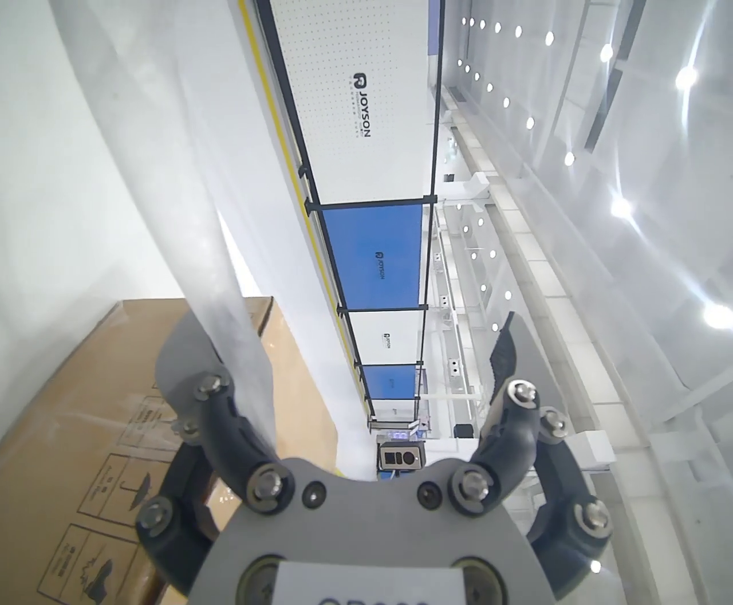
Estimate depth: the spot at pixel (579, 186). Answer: 5.083 meters
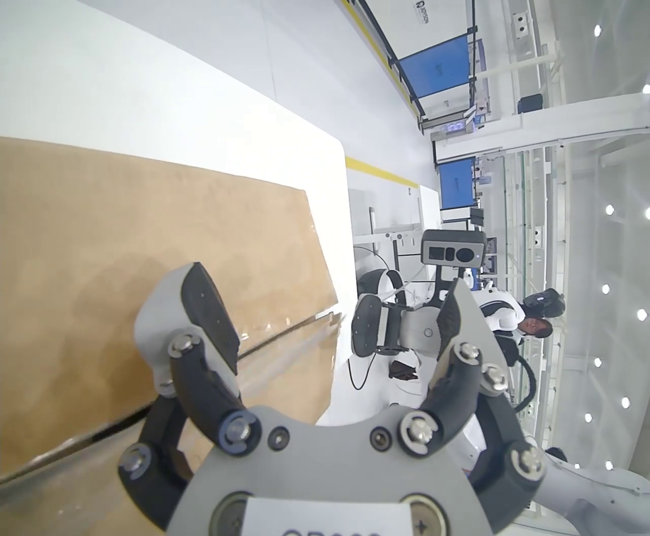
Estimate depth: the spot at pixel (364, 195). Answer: 2.481 meters
